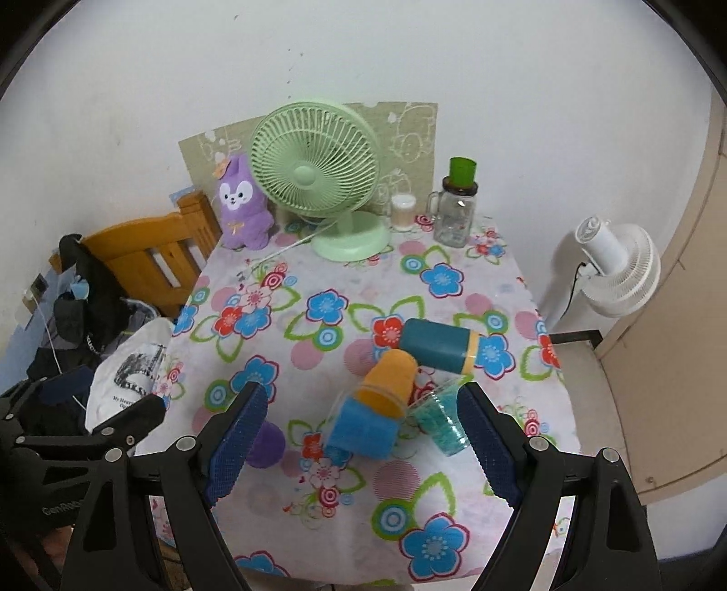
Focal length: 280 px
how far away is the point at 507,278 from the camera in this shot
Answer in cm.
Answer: 50.4
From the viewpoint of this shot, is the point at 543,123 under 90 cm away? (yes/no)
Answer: yes
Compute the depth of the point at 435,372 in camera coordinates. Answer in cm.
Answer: 39.5
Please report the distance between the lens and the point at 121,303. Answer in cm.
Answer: 77.2
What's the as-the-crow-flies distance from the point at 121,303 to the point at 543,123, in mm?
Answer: 1436
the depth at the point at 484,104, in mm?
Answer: 435
